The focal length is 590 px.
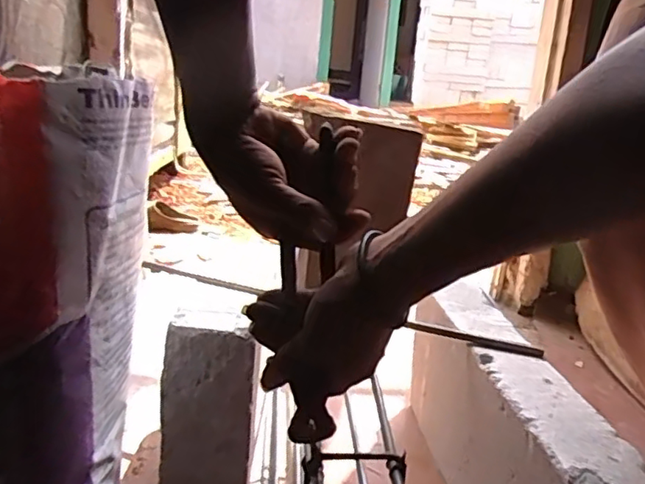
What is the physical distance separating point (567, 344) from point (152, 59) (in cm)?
160.2

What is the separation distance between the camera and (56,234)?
0.433m

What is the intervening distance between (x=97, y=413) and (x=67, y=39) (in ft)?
2.358

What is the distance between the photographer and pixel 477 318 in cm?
67.8

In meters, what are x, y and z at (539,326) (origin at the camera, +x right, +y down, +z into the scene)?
(0.442, 0.171, 1.175)

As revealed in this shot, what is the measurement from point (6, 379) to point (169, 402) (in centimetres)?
25.4

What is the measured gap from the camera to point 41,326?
1.417 ft

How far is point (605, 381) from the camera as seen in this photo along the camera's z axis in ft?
3.327

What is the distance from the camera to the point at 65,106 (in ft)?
1.411

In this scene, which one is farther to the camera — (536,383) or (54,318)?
(536,383)

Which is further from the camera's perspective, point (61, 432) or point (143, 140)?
point (143, 140)

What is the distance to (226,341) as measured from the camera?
653 mm

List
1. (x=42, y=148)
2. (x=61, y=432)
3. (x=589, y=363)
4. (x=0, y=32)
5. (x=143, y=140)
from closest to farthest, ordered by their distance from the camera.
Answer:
(x=42, y=148) → (x=61, y=432) → (x=143, y=140) → (x=0, y=32) → (x=589, y=363)

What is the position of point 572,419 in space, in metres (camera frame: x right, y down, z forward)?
(0.222, 0.157, 0.513)

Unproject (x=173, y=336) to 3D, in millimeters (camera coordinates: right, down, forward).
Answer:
(-159, 101, 647)

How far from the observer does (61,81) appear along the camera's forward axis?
0.425 m

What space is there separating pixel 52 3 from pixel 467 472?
880 millimetres

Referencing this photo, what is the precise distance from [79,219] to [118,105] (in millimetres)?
96

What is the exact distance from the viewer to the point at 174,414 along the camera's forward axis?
2.195 feet

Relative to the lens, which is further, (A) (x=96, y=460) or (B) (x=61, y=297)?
(A) (x=96, y=460)

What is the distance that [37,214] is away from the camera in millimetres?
424

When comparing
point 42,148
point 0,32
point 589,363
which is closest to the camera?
point 42,148

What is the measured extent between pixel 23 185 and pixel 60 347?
0.120 meters
